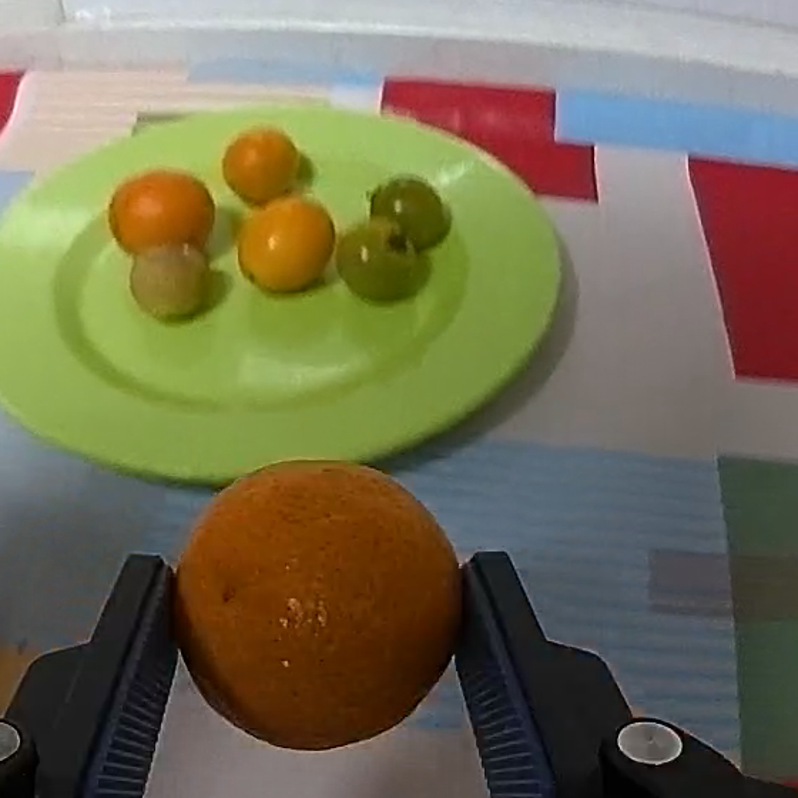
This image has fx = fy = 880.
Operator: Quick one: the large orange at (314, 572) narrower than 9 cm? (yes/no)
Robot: Yes.
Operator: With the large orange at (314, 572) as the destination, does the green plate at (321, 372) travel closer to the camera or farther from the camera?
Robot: closer
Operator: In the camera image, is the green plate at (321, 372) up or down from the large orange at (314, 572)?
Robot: up
